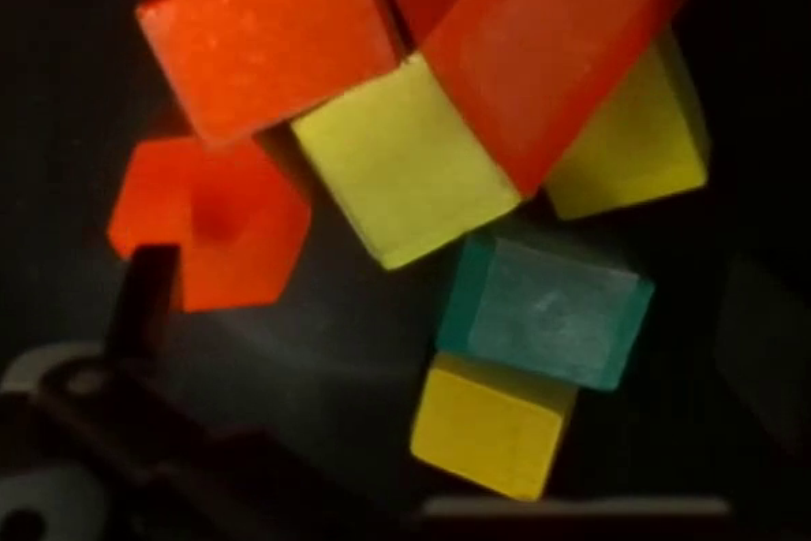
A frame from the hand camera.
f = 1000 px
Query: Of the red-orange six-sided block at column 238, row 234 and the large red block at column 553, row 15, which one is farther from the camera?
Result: the red-orange six-sided block
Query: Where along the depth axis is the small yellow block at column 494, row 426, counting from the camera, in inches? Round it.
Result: 8 inches
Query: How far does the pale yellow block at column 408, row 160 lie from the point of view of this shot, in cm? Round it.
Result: 17 centimetres
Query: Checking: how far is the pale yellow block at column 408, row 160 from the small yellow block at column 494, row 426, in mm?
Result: 60 millimetres
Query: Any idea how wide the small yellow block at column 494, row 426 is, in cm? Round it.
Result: 3 centimetres
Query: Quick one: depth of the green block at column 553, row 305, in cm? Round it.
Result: 19 centimetres
